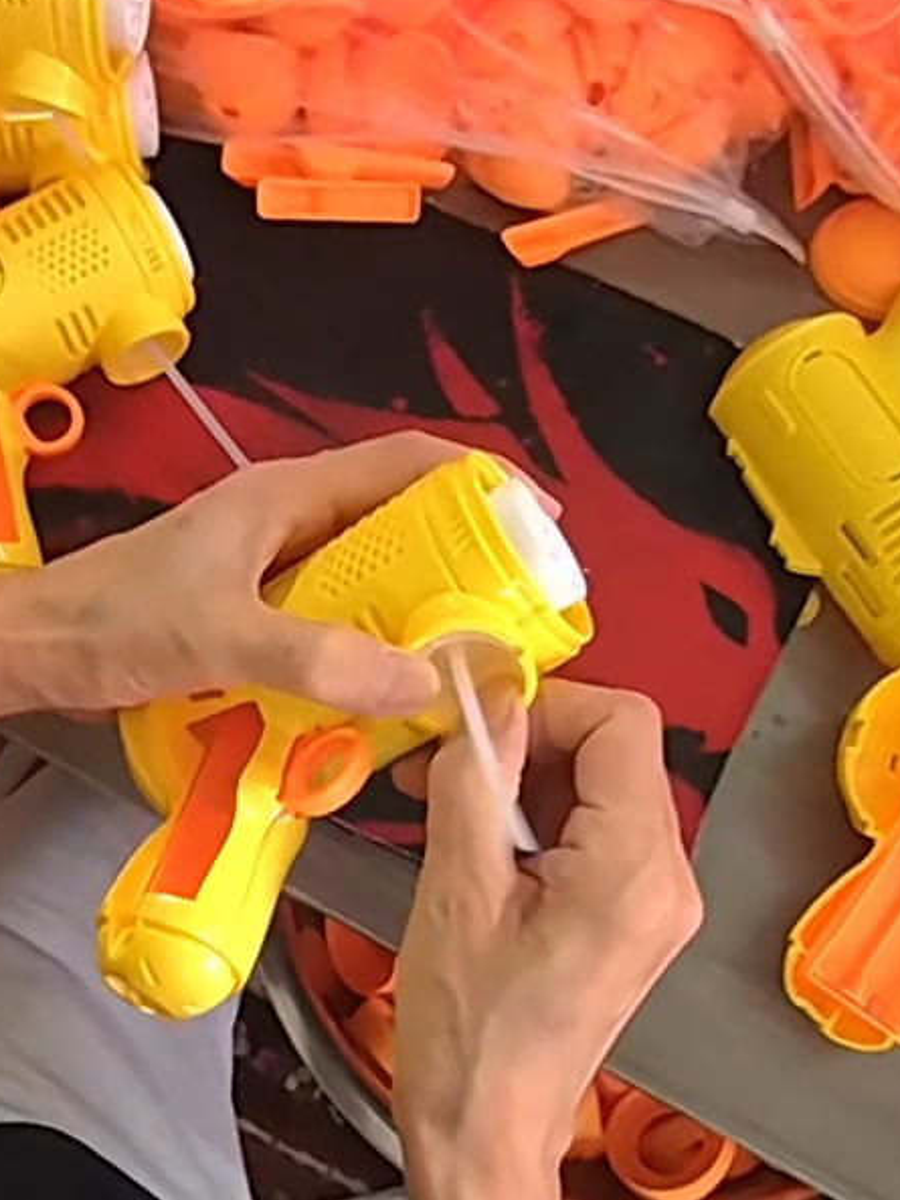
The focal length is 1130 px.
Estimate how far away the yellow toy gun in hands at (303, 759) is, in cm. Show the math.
Edges: (98, 961), (548, 510)
Physical size ≈ 16.4 cm
Size in the image = sqrt((548 - 98)^2 + (961 - 510)^2) = 637 px
Depth = focal length * physical size / size in the image = 1130 * 16.4 / 637 = 29.1 cm
